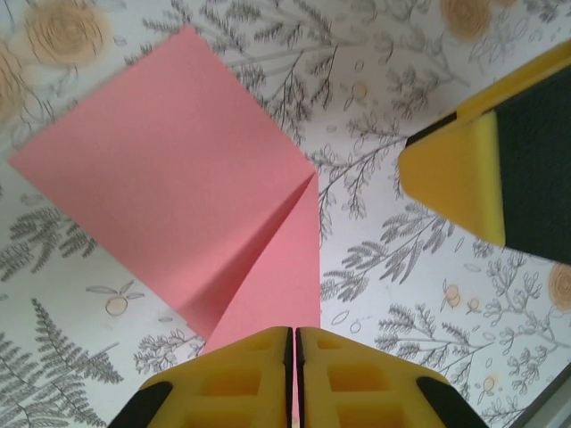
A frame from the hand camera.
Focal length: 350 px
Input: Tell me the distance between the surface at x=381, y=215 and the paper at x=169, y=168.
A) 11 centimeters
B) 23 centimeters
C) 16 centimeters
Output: A)
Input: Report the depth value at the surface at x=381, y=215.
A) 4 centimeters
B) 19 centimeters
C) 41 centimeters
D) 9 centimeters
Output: B)
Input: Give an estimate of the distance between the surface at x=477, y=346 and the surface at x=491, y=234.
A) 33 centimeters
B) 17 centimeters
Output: B)
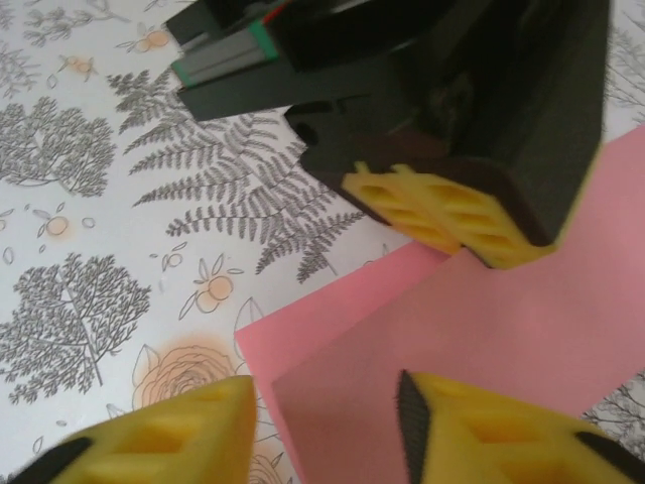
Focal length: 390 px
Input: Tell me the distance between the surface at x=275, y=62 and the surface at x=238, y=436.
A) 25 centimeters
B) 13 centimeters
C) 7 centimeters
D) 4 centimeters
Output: C)
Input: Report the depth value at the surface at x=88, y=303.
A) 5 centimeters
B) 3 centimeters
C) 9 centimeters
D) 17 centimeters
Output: D)
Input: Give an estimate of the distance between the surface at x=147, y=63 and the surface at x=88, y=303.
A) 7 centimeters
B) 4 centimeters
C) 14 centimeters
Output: C)
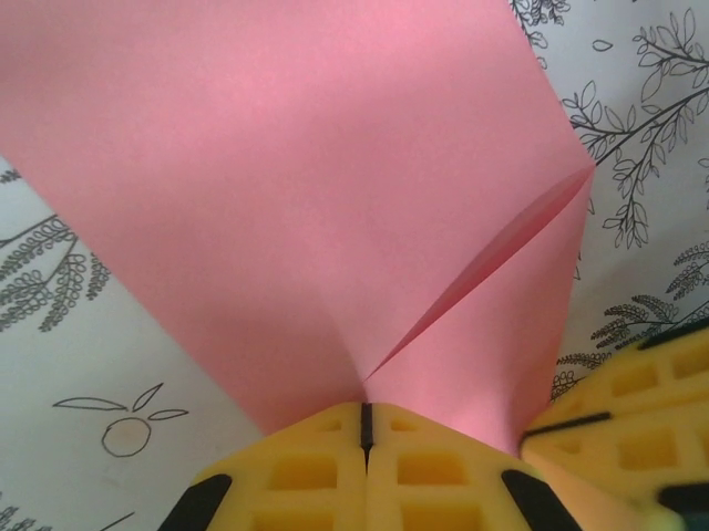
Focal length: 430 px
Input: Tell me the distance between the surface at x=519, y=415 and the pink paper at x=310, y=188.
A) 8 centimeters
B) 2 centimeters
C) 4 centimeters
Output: A)
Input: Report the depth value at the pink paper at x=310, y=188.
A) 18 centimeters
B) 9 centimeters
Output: B)
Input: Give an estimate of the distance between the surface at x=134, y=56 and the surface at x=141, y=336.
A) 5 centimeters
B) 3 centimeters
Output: A)
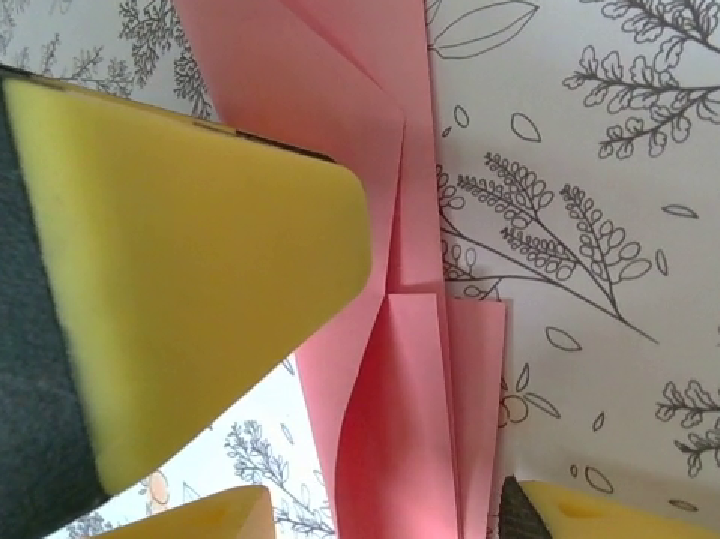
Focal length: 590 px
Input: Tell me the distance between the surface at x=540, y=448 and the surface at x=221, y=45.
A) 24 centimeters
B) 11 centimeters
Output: B)
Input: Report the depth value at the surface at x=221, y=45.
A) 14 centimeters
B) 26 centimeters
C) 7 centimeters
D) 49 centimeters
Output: A)
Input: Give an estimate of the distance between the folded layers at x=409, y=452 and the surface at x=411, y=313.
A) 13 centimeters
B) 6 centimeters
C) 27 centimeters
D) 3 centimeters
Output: D)
